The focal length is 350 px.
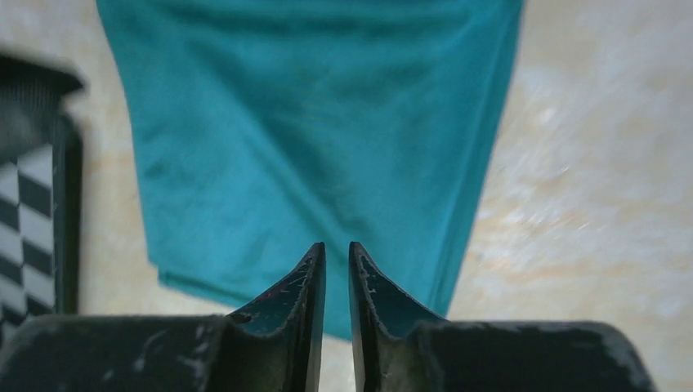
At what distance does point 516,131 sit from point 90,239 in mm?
368

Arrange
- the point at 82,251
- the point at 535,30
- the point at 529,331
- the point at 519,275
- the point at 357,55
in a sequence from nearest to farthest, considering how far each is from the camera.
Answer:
1. the point at 529,331
2. the point at 535,30
3. the point at 357,55
4. the point at 519,275
5. the point at 82,251

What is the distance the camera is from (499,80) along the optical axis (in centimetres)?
18.4

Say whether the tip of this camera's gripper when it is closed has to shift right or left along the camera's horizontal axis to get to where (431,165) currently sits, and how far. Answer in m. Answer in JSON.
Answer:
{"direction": "right", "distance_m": 0.054}

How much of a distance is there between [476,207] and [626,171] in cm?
7.7

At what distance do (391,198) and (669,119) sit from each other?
5.71 inches

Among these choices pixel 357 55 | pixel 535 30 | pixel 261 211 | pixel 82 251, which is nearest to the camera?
pixel 535 30

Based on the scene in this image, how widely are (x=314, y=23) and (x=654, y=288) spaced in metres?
0.25

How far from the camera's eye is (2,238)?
0.33m

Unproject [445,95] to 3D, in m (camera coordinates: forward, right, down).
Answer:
(0.194, 0.054, -0.056)

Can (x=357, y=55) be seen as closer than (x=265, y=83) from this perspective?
Yes

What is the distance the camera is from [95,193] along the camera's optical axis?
0.30 meters

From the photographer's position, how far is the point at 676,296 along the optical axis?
0.20 meters

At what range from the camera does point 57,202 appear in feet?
0.95

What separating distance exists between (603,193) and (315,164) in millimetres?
167

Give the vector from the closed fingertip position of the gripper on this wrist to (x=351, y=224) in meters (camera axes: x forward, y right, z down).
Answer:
(0.090, 0.007, -0.003)

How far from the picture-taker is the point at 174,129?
254mm

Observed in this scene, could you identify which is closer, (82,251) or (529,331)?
(529,331)

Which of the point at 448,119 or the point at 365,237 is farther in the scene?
the point at 365,237

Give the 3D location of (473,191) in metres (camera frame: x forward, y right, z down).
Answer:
(0.208, 0.075, -0.004)

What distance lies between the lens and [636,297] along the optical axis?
0.20 meters

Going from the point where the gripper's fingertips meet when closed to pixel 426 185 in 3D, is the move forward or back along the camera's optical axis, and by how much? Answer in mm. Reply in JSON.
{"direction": "forward", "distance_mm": 66}

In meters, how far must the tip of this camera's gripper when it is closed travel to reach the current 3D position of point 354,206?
0.09

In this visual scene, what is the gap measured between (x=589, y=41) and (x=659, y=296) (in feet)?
0.49

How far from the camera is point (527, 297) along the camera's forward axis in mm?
224

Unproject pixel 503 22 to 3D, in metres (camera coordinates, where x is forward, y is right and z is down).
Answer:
(0.173, 0.078, -0.087)

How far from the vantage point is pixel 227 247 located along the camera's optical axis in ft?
0.92
